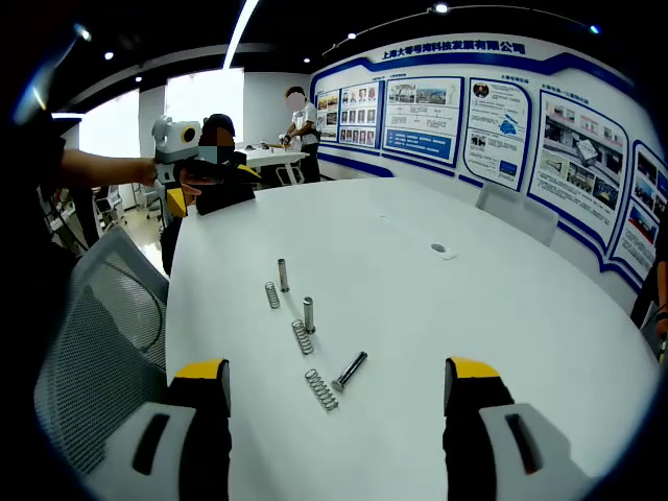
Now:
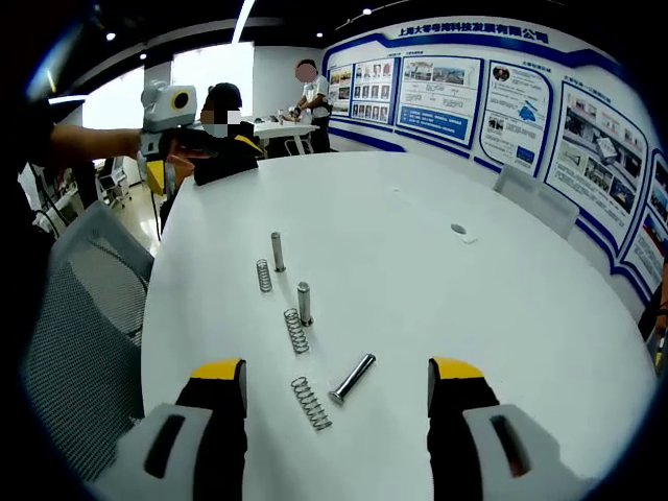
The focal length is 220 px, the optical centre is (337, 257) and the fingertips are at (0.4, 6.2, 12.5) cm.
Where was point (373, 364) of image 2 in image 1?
[365, 360]
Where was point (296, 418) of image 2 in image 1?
[307, 403]
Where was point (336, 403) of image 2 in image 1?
[337, 390]
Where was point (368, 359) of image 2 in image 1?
[362, 356]
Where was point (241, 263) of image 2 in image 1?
[248, 285]
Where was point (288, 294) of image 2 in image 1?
[294, 309]
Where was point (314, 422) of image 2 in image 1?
[324, 404]
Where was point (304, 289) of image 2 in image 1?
[308, 302]
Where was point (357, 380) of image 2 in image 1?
[353, 372]
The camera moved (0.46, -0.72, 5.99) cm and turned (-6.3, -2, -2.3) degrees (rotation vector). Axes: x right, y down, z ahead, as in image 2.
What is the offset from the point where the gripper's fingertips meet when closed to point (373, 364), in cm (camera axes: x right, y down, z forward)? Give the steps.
Same point in image 1: (365, 360)
Lens distortion: small
Without the rotation = (365, 360) rotated by (6.3, 2, 2.3) degrees = (368, 333)
Disparity in y = 333 − 364 = -31 px
Pixels from centre = 333 − 257 = 76 px
Depth = (focal length × move down − pixels from centre × move ahead) / disparity = (220 × (-0.72) − 76 × 5.99) / (-31) = (-158.4 − 455.24) / (-31) = -613.64 / (-31) = 19.8 cm
Right of the camera ≈ 3.5 cm
Down from the camera ≈ 10.6 cm
From the fingertips = (right, down, depth) − fingertips = (3.5, 10.6, 19.8) − (0.4, 6.2, 12.5) = (3.1, 4.4, 7.3) cm
If I closed now, would that point be between the fingertips? no
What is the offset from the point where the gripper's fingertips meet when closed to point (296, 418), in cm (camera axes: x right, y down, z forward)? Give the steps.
Same point in image 1: (307, 403)
Lens distortion: too large to triangulate
Depth by eye ≈ 15.3 cm
Right of the camera ≈ -3.6 cm
Down from the camera ≈ 14.0 cm
From the fingertips = (right, down, depth) − fingertips = (-3.6, 14.0, 15.3) − (0.4, 6.2, 12.5) = (-4.0, 7.8, 2.8) cm
If I closed now, would that point be between the fingertips? no
